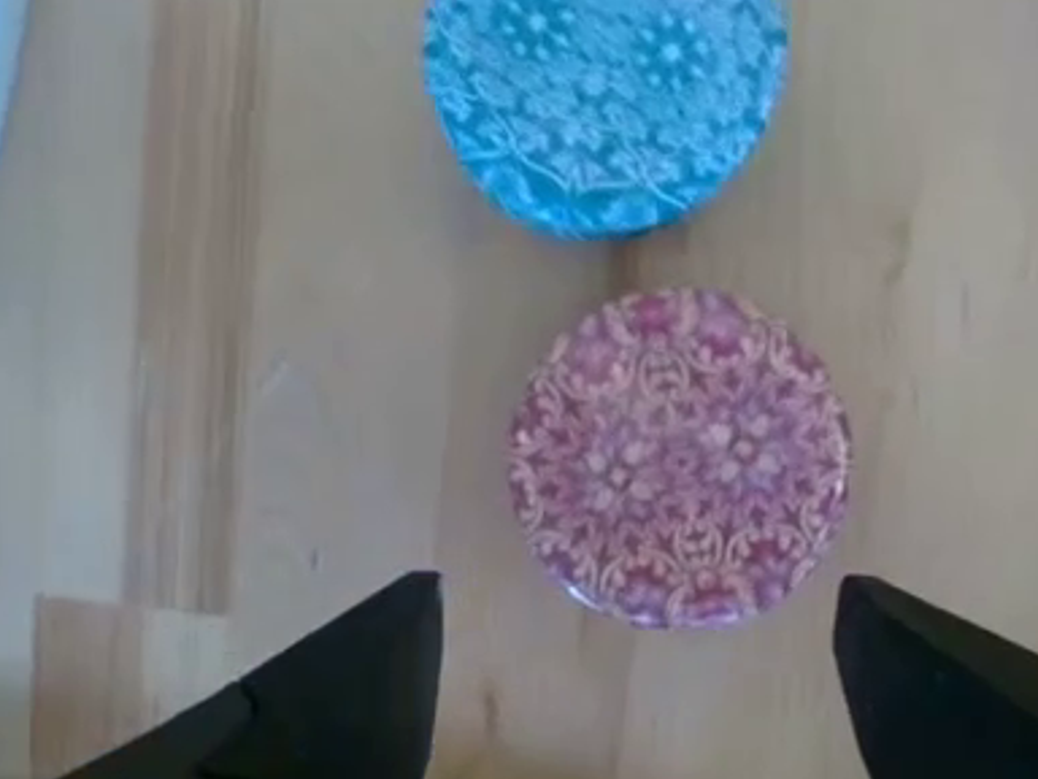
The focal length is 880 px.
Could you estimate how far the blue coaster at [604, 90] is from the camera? Seen from the camera, the blue coaster at [604, 90] lies at a depth of 14.3 cm.
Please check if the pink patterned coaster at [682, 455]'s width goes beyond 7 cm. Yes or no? no
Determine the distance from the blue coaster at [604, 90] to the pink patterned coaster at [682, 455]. distance from the blue coaster at [604, 90] to the pink patterned coaster at [682, 455] is roughly 6.2 cm
